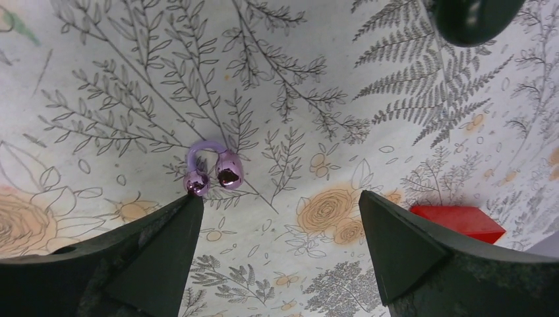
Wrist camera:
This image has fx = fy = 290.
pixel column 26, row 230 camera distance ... 0.127 m
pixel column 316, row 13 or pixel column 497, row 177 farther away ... Pixel column 497, row 177
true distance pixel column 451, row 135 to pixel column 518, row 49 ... 0.062 m
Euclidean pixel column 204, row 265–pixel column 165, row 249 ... 0.090 m
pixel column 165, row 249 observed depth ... 0.103 m
